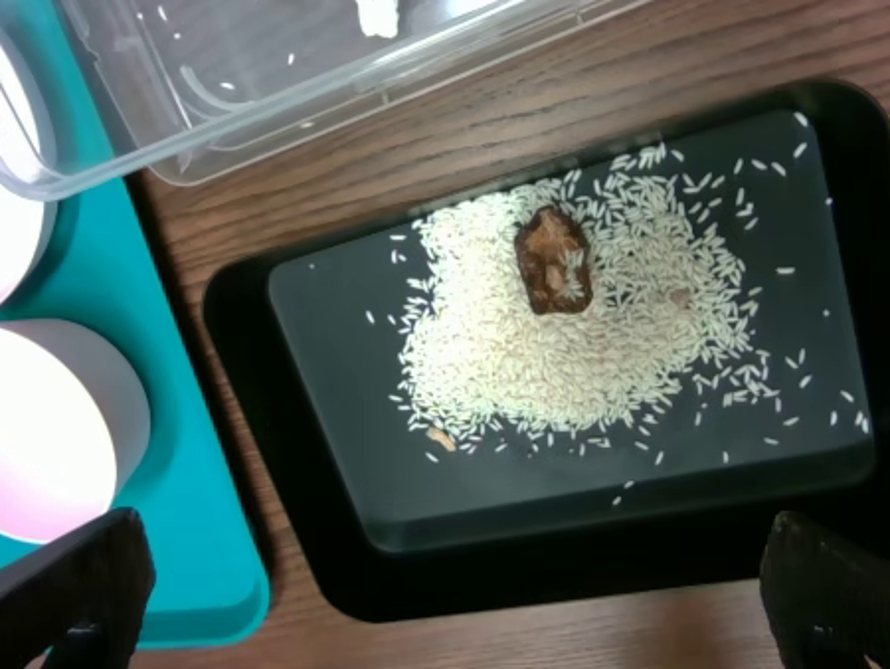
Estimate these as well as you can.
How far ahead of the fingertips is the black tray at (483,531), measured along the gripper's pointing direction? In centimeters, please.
Around 18.0 centimeters to go.
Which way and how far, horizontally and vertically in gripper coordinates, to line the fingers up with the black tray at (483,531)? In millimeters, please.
Shift 14 millimeters to the right and 168 millimeters down.
